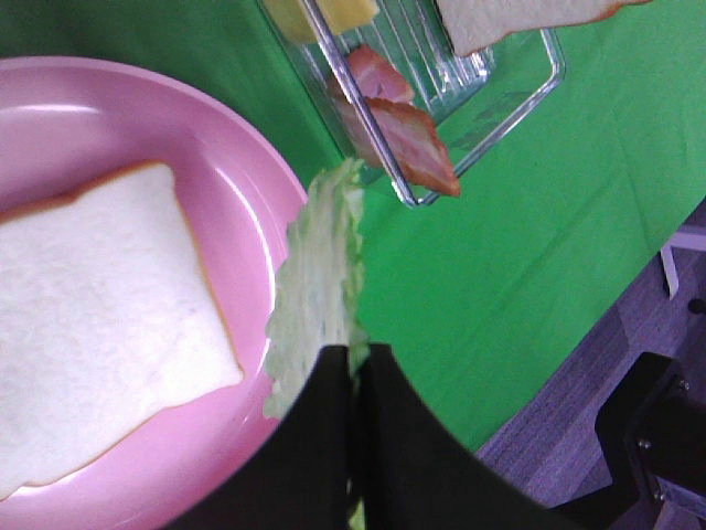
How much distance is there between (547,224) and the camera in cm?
39.8

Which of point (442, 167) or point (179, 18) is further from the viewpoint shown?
point (179, 18)

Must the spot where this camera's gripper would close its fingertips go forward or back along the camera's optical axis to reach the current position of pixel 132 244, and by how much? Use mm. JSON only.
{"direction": "forward", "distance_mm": 90}

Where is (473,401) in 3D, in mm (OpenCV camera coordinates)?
(85, 111, 378)

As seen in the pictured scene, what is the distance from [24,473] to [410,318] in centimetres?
20.9

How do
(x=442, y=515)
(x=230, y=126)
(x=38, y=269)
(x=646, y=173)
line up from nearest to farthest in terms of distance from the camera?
(x=442, y=515), (x=38, y=269), (x=230, y=126), (x=646, y=173)

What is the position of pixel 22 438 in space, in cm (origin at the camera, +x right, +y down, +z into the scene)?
(-11.8, 7.1, 19.8)

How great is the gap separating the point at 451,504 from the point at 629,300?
190.4 cm

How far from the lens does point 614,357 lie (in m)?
1.744

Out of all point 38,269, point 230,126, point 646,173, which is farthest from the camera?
point 646,173

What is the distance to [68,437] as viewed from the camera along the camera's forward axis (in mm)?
207

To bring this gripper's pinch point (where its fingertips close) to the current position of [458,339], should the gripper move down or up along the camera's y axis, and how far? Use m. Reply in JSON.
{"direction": "down", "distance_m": 0.034}

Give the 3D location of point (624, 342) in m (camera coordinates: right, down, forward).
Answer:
(0.881, 0.328, 1.766)

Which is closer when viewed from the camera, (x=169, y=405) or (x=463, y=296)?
(x=169, y=405)

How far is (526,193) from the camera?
1.246ft

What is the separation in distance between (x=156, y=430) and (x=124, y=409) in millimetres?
37

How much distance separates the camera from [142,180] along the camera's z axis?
21.3 cm

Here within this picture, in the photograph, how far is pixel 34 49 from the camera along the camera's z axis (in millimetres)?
211

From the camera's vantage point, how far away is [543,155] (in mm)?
384

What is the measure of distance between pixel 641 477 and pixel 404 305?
0.950 ft

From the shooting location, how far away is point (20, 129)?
199 millimetres

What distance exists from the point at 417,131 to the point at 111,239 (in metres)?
0.124

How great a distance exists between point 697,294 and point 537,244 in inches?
78.07

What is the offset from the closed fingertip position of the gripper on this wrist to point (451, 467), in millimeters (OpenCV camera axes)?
(13, -2, -48)

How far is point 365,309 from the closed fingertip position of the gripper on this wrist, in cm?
19.4

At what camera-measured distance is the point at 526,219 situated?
1.258 ft

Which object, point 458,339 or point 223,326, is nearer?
point 223,326
